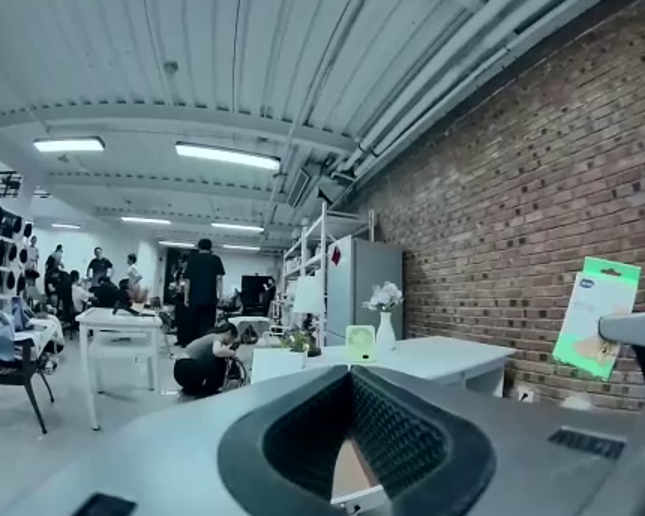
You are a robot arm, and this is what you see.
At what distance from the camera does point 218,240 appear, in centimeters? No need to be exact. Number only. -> 449
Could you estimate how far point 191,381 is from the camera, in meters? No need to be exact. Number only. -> 1.76
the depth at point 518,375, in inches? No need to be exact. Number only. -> 37
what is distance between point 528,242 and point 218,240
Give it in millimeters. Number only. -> 4815
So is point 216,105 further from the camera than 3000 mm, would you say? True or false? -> false
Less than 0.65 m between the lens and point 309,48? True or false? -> false
